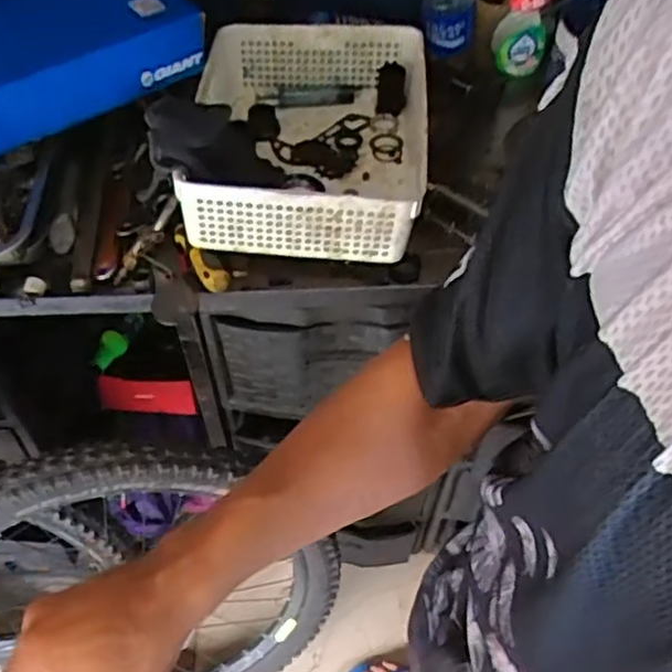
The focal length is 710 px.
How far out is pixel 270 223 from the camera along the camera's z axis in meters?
0.729

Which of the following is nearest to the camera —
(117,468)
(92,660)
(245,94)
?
(92,660)

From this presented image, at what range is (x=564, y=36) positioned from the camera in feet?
3.018

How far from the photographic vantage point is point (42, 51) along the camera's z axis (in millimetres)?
748

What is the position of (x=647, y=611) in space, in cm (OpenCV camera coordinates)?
(11.5, 10.4, 27.0)

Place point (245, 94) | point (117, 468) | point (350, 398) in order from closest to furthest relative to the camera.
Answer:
point (350, 398) → point (117, 468) → point (245, 94)

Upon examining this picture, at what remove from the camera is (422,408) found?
445mm

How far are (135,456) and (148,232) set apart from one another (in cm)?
28.0

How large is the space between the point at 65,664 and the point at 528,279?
0.972ft

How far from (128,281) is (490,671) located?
55.6cm

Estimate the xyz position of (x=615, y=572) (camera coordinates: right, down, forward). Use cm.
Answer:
(10.6, 9.2, 27.7)

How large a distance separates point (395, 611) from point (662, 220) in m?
1.323

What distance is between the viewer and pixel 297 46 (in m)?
0.933

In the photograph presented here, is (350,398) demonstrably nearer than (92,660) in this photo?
No

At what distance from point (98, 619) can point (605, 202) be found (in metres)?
0.299

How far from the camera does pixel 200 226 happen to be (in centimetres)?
73.6

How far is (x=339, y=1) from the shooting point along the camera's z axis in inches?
38.03

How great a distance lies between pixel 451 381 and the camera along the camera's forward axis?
427 millimetres

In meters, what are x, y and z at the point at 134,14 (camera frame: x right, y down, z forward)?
(-0.220, -0.337, 0.802)

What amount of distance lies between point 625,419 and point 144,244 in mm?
627

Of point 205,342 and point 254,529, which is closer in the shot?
point 254,529

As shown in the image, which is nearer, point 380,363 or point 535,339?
point 535,339

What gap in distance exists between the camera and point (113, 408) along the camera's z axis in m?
1.374
